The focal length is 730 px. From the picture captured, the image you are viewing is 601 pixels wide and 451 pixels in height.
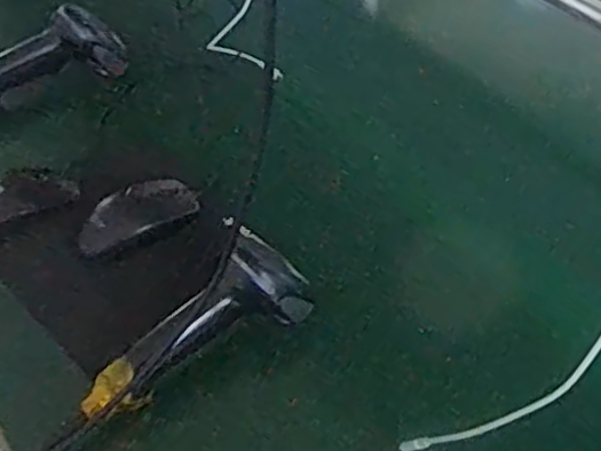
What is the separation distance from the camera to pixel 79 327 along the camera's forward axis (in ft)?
2.15

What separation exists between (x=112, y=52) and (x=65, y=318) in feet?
1.03

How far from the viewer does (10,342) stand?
2.080 ft

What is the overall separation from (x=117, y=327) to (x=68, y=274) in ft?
0.21

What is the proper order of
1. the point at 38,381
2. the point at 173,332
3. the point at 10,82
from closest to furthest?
the point at 173,332 → the point at 38,381 → the point at 10,82

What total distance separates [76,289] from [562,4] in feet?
2.45

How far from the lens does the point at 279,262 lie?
57.6 centimetres

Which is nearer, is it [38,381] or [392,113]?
[38,381]

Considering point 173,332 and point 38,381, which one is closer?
point 173,332

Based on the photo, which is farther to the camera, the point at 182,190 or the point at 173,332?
the point at 182,190

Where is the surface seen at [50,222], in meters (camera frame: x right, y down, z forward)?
(-0.223, -0.003, 0.663)

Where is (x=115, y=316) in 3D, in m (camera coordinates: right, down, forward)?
(-0.166, 0.082, 0.664)

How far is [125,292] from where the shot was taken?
66.6cm

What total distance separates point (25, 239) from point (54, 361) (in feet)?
0.36

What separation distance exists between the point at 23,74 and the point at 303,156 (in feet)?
1.03

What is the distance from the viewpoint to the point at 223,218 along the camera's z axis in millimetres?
678

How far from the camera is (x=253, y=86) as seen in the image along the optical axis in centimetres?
80.0

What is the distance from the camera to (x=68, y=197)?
2.250 feet

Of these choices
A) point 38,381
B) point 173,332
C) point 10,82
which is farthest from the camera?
point 10,82

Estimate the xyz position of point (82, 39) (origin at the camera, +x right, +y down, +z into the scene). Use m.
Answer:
(-0.233, -0.200, 0.795)

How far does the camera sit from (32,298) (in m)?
0.64

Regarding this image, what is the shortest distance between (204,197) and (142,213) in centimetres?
5.8

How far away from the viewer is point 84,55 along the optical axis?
0.80 meters
